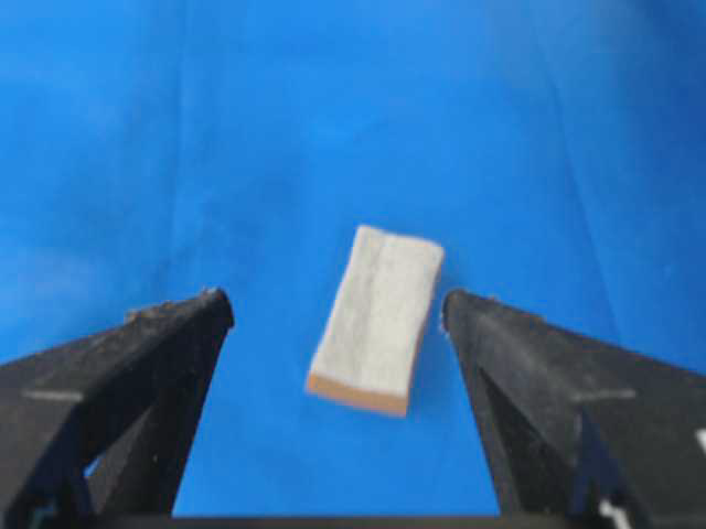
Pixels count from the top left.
<question>Would a 0.02m slot accommodate the sponge widthwise?</question>
<answer>No.</answer>
<question>What's the distance to the sponge from the camera position? No need to be exact.</question>
<answer>0.42m.</answer>
<question>Next: overall length of the sponge. No need to be exact.</question>
<answer>0.11m.</answer>
